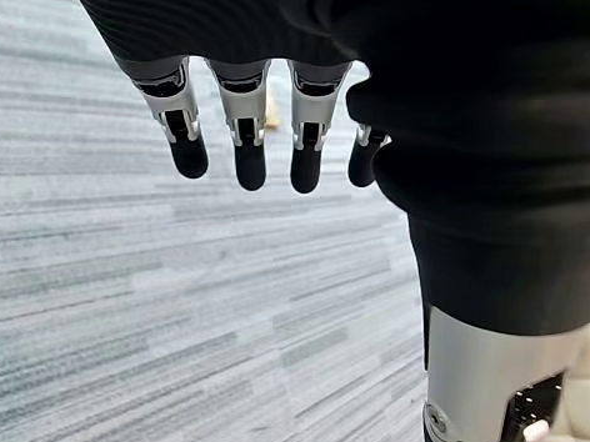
### How much further away from here is the point at (18, 189) than the point at (448, 362)? In m, please.
0.472 m.

### the depth at the point at (159, 343)? In m, please.
0.606 m.

### What's the distance from my viewpoint to the point at (521, 397)? In m, please.
0.061 m.

### Estimate the camera's range to the point at (304, 311). In m, please.
0.827 m.

### Camera distance of the point at (248, 346)? In m, please.
0.713 m.

### What's the distance to the point at (411, 383) from the camera position? In m, please.
1.009 m.

